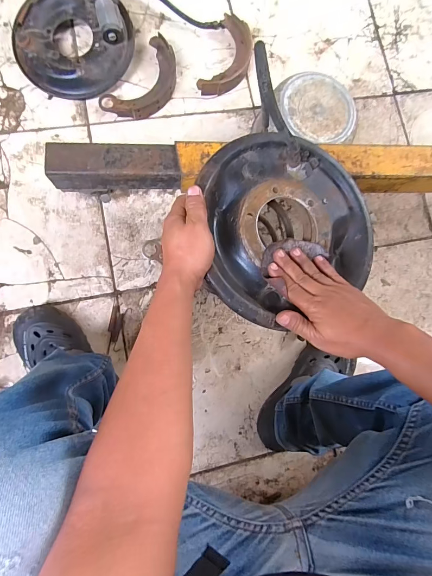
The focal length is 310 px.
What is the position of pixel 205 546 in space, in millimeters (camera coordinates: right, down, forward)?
(-10, 248, 299)

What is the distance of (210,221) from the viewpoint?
1.361 feet

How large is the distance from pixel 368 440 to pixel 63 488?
0.346m

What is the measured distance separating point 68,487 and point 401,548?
1.056 feet

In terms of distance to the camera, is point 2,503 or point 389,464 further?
point 389,464

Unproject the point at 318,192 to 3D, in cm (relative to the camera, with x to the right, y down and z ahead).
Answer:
(15.0, -14.0, 45.6)

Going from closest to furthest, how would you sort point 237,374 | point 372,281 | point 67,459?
point 67,459 < point 237,374 < point 372,281

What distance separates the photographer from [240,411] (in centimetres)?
67.9

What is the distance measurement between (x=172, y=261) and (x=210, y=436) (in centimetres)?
46.9

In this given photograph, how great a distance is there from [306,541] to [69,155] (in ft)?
2.103

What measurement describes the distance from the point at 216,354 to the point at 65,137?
0.604 m

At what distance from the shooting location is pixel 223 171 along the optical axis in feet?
1.350

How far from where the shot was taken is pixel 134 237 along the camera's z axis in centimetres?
70.5

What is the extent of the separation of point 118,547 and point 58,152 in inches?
22.13

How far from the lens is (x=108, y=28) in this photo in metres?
0.670

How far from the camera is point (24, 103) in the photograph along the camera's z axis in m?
0.714

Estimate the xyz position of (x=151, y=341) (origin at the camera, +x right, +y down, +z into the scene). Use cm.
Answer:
(-6.2, 5.1, 30.1)

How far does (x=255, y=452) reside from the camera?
670 mm

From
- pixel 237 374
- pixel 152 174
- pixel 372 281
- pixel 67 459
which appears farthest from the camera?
pixel 372 281

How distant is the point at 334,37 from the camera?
83.1cm

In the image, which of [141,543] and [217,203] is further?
[217,203]

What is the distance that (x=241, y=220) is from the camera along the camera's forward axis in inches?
16.19
